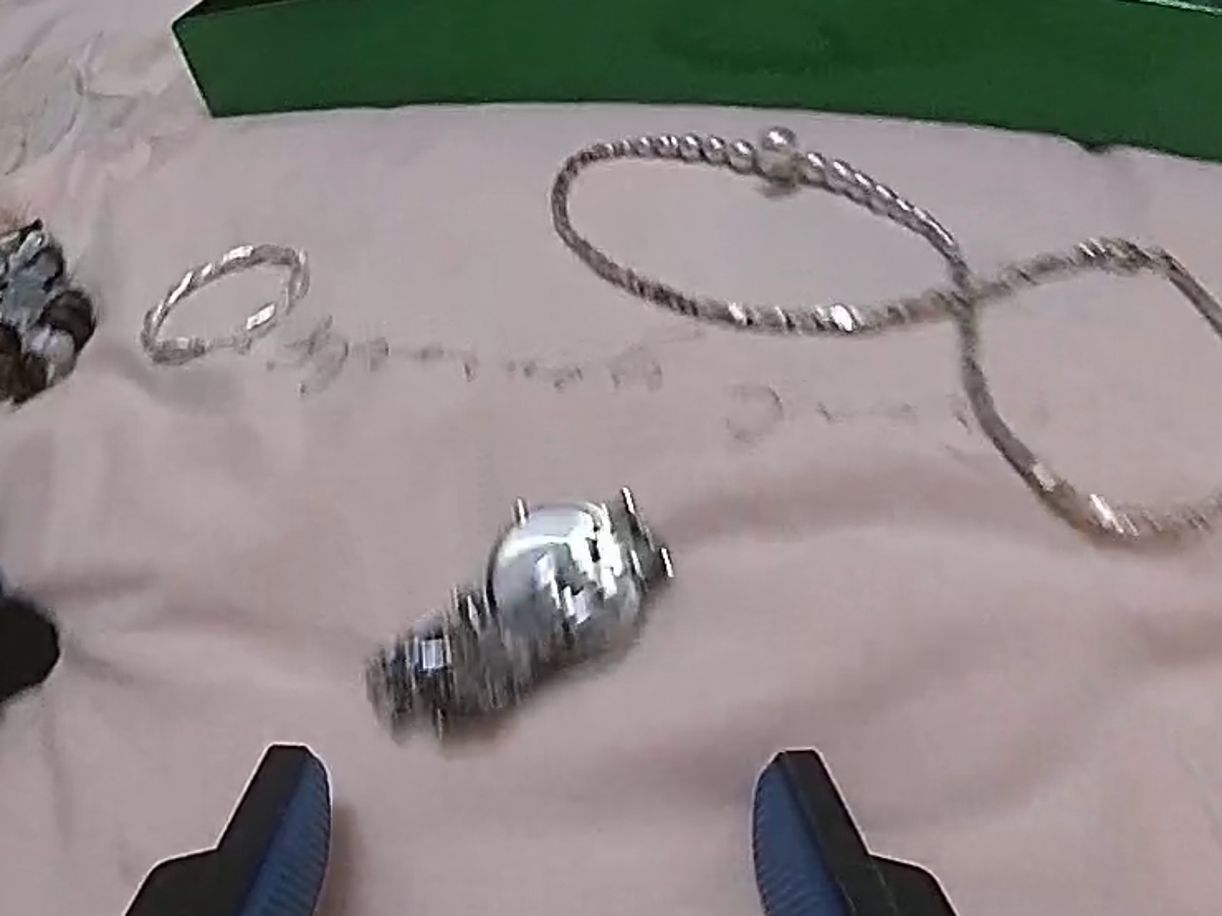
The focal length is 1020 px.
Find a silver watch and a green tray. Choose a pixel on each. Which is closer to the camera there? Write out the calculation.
Silver watch: pixel (568, 581), depth ≈ 14.3 cm
Green tray: pixel (880, 7), depth ≈ 18.5 cm
Comparison: 14.3 < 18.5
Closer to the camera: silver watch
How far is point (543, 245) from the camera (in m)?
0.196
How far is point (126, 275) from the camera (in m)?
0.231
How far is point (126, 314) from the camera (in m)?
0.219
